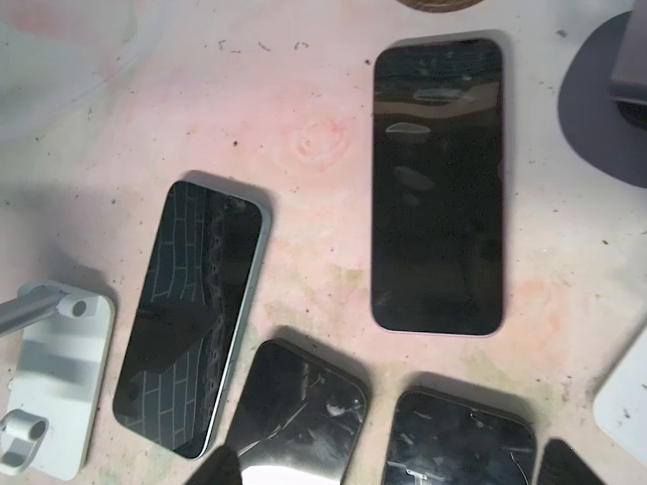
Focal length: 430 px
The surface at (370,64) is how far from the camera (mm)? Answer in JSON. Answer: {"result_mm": 250}
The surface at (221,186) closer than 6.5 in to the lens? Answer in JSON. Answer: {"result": false}
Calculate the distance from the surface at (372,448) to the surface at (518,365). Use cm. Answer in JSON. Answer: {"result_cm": 9.0}
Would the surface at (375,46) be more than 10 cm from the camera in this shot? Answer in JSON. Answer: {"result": true}
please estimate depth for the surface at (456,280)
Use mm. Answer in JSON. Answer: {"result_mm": 218}
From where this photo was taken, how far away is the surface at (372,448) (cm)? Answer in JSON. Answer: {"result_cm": 24.0}
